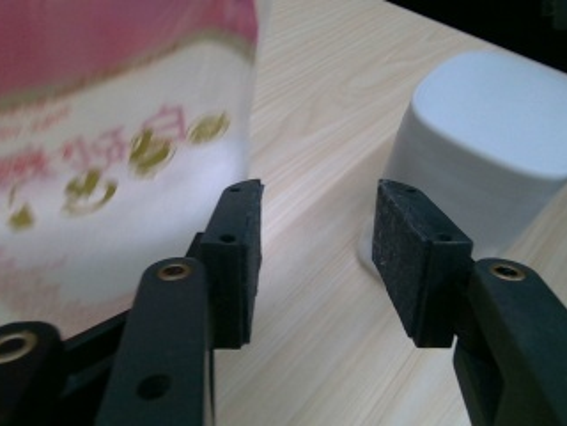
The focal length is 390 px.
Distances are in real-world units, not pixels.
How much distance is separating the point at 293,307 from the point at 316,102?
20.7 cm

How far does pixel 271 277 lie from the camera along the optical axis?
235 millimetres

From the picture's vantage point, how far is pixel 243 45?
0.130 metres

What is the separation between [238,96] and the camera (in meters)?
0.139

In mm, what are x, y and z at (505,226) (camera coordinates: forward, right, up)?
(171, 101, -6)

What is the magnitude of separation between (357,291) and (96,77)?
181mm

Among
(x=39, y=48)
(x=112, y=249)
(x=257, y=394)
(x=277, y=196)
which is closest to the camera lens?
(x=39, y=48)

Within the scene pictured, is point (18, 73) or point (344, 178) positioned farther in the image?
point (344, 178)

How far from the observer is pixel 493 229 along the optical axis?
0.572ft

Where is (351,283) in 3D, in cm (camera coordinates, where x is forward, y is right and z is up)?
(23.5, 4.2, -4.3)

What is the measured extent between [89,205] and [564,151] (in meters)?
0.172

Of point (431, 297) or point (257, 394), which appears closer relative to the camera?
point (431, 297)

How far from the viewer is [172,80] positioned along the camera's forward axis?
4.58 inches

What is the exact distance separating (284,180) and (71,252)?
18.4 cm

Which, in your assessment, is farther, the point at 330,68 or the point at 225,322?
the point at 330,68

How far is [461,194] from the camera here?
6.62 inches

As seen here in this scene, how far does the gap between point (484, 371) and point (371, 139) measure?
0.273m

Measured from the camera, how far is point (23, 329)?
0.061 meters

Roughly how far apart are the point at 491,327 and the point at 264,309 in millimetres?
167

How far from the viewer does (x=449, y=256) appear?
0.258ft

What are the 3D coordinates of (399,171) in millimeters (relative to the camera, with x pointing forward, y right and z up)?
(181, 55, 20)

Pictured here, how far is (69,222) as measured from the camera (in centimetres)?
11.4

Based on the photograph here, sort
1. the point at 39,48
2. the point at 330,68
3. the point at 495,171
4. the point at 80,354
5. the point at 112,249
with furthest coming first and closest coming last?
the point at 330,68 > the point at 495,171 > the point at 112,249 > the point at 39,48 > the point at 80,354
